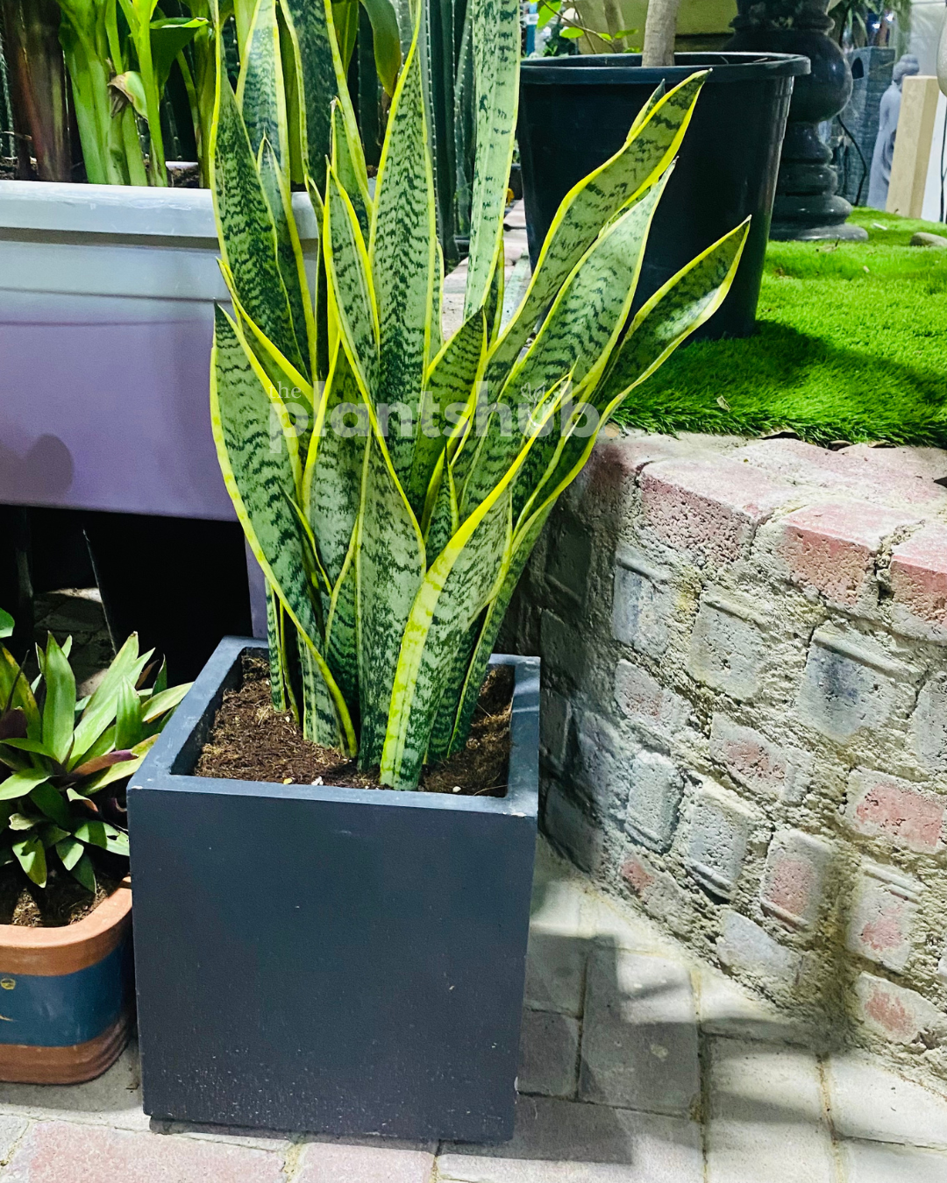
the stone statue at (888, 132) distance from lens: 398 cm
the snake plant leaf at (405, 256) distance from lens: 117 cm
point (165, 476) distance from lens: 145 cm
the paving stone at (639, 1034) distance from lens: 141 cm
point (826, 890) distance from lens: 136 cm
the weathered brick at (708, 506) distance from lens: 136 cm
